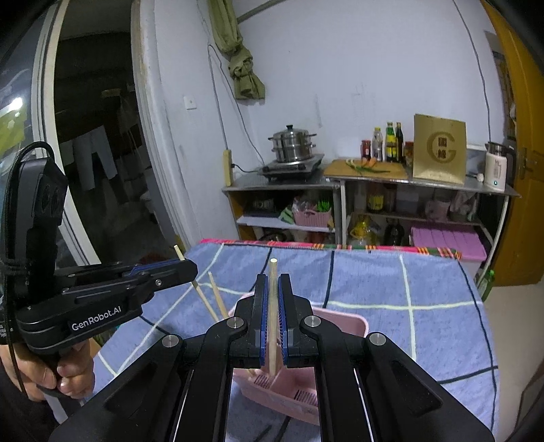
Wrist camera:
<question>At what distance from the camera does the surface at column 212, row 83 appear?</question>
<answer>1.094 meters</answer>
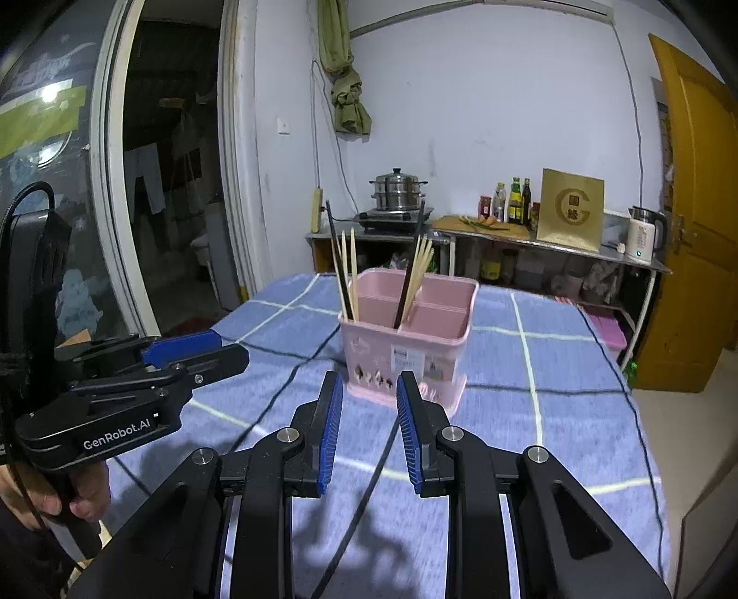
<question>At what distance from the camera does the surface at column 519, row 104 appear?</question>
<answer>1.079 meters</answer>
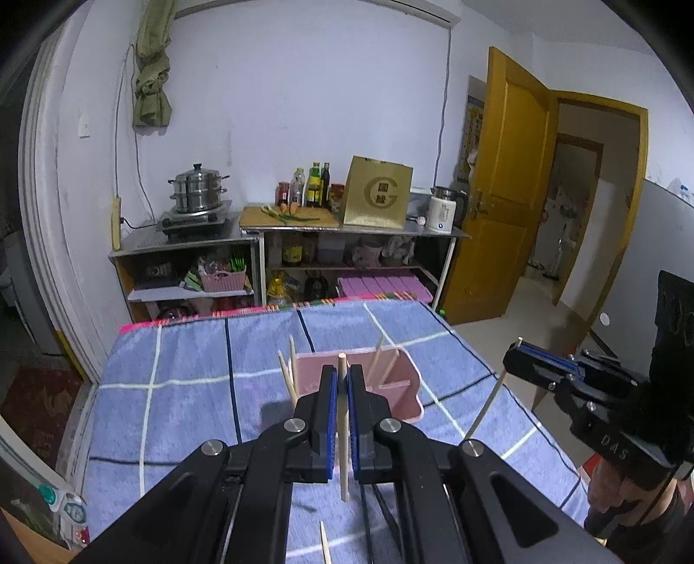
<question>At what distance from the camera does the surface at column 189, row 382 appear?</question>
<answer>0.395 meters</answer>
